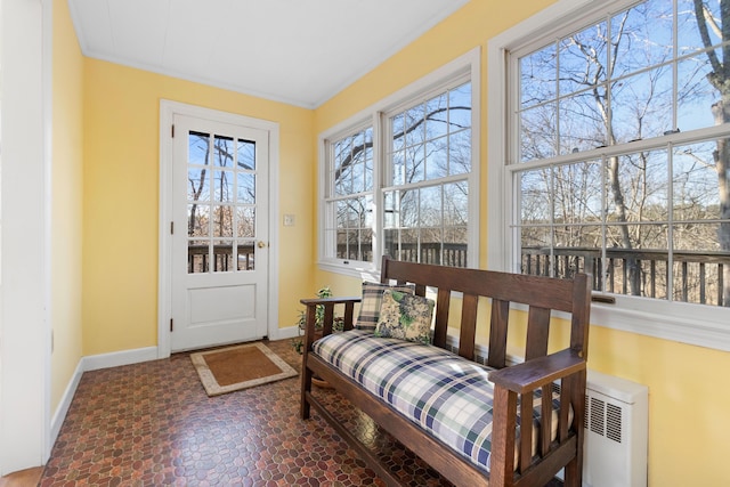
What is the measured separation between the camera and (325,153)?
385cm

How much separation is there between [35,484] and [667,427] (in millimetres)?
2747

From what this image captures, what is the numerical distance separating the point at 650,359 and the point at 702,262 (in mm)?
438

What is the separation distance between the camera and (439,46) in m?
2.37

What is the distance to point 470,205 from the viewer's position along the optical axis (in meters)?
2.16

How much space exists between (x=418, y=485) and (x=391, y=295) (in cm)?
95

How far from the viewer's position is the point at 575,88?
1.76 metres

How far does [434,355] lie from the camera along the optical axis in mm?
1720

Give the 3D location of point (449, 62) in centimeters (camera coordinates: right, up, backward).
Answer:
(56, 120, -228)

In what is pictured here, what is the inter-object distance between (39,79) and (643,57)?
113 inches

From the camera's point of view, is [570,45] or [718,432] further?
[570,45]

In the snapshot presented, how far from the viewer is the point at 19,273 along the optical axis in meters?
1.68

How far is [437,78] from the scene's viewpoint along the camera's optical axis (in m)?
2.37

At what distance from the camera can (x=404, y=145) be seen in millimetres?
2793

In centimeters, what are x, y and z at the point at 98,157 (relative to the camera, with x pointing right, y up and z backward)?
(-220, 71, -285)

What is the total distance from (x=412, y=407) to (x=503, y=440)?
1.36 feet

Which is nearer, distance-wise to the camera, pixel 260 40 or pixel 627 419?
pixel 627 419

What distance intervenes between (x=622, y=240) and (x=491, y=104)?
1016 millimetres

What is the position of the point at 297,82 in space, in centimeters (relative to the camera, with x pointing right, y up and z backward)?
(-66, 157, -335)

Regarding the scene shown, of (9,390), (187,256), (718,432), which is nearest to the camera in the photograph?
(718,432)

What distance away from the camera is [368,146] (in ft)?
10.6

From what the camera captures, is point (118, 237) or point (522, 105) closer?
point (522, 105)

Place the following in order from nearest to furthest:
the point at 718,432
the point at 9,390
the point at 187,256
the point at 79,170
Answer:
the point at 718,432, the point at 9,390, the point at 79,170, the point at 187,256
